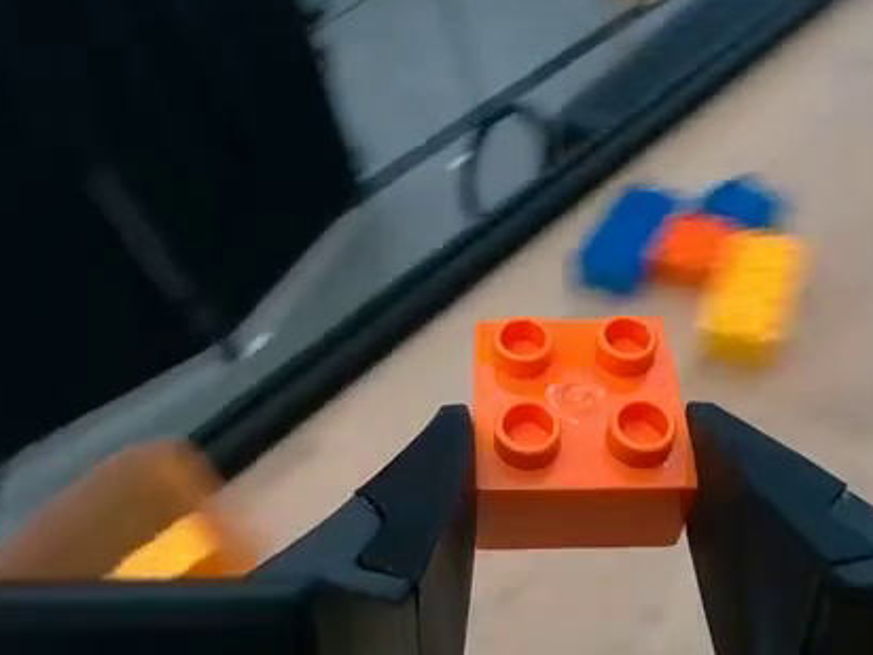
### Towing the near-edge orange block @ (585, 465) and the yellow block @ (755, 282) away from the lens together, is the near-edge orange block @ (585, 465) the trailing one?
Yes.

### In the camera's image, would moving the yellow block @ (755, 282) straight to the right head it toward the near-edge orange block @ (585, 465)?
No.

### Tapping the yellow block @ (755, 282) on its right edge sends it which way, away from the centre or toward the centre of the image?
Toward the centre.

